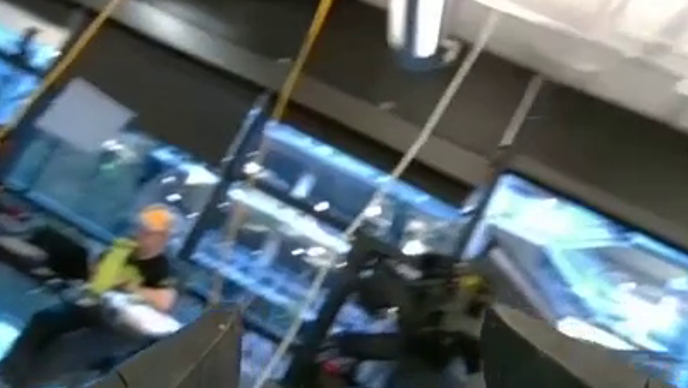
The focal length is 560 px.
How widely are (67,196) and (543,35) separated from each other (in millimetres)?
2983

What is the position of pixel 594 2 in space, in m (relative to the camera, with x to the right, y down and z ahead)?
(1.262, -0.962, 2.965)

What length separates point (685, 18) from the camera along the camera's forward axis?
283.4cm

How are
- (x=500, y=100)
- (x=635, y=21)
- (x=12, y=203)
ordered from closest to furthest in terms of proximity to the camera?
(x=12, y=203) < (x=635, y=21) < (x=500, y=100)

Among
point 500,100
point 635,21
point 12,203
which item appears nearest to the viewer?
point 12,203

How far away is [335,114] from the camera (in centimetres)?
339.2

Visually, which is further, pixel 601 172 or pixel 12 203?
pixel 601 172

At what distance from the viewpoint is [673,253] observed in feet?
10.36

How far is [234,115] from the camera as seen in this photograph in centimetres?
346.4

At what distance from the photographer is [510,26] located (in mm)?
3292

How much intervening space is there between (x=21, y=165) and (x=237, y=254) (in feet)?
4.95

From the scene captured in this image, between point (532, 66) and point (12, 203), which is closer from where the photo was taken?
point (12, 203)

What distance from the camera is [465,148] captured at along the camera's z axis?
3350 mm

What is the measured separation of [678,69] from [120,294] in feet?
9.86

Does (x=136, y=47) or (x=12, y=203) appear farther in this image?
(x=136, y=47)

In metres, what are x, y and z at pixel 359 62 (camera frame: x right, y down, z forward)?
(0.086, -0.791, 3.462)

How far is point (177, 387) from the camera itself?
0.227 feet

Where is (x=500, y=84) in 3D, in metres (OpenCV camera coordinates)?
(0.923, -0.642, 3.431)

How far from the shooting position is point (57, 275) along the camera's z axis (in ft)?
6.78

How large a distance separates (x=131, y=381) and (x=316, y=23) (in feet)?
11.85

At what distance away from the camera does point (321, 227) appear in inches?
132.66

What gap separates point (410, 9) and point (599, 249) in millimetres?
1712

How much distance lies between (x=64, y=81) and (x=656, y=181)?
142.56 inches
